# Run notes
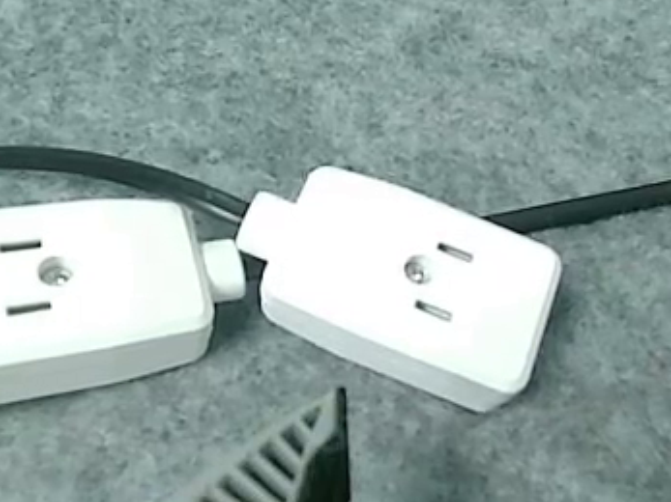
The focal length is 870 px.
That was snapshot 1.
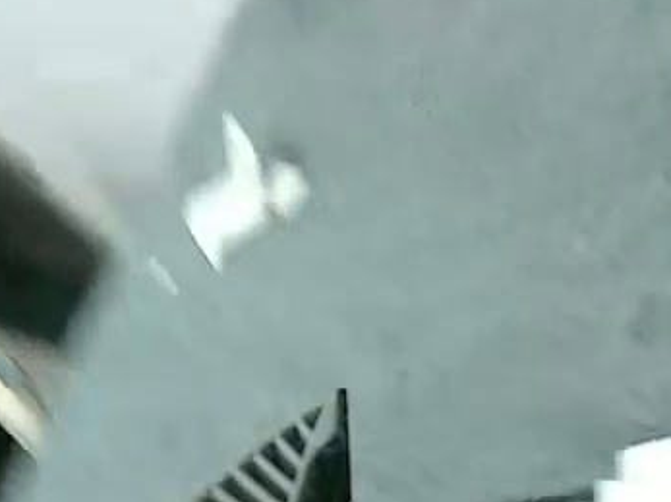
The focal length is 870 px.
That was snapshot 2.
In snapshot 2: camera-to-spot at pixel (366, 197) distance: 39.1 centimetres
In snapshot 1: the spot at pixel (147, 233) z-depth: 14.3 centimetres
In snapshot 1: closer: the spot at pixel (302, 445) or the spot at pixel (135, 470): the spot at pixel (302, 445)
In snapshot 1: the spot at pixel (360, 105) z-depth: 17.2 centimetres
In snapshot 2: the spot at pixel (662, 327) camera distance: 27.5 centimetres
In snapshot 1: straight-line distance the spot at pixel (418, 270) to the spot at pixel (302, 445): 4.0 centimetres
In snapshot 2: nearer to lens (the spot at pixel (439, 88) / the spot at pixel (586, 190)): the spot at pixel (586, 190)
